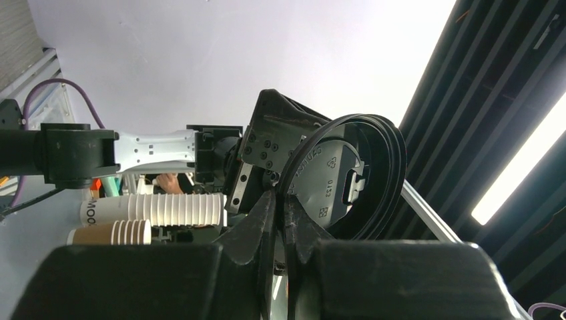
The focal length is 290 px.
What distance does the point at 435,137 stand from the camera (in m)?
2.404

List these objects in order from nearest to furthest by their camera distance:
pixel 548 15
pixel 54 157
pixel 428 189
pixel 54 157 < pixel 548 15 < pixel 428 189

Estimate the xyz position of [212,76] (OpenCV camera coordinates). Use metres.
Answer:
(-0.166, -0.203, 0.683)

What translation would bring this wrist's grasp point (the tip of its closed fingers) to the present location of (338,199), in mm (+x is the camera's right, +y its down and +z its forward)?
(34, 4, 16)

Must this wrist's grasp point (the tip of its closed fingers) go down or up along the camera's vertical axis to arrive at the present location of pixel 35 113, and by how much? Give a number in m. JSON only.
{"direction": "up", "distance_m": 0.105}

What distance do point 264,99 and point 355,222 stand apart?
109 mm

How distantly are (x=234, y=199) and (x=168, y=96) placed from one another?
545 mm

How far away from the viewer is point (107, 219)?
0.701m

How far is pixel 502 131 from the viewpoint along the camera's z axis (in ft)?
6.195

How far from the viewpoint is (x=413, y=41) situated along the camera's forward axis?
28.30 inches

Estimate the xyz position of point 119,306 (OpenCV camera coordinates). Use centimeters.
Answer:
(-1.7, 1.5, 3.0)

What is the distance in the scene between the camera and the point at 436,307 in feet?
0.098

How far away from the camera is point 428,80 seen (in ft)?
7.695

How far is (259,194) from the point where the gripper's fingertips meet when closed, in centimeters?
10.7

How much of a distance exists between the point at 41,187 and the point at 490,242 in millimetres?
2490

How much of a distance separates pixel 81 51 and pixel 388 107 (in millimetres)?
767

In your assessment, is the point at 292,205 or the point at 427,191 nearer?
the point at 292,205

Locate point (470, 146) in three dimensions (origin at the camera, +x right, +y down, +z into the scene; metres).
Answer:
(1.383, -0.114, 2.101)

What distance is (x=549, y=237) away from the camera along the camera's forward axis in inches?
66.05

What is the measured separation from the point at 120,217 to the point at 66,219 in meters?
0.109

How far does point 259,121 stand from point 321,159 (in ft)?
0.292

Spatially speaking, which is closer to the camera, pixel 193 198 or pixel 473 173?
pixel 193 198

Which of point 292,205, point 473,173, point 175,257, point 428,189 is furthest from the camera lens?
point 428,189

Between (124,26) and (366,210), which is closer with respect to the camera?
(366,210)

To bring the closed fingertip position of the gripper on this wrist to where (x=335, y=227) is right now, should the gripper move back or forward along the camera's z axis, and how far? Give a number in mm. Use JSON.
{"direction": "forward", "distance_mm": 23}

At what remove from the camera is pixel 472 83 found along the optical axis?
81.97 inches

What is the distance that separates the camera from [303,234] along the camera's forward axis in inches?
3.44
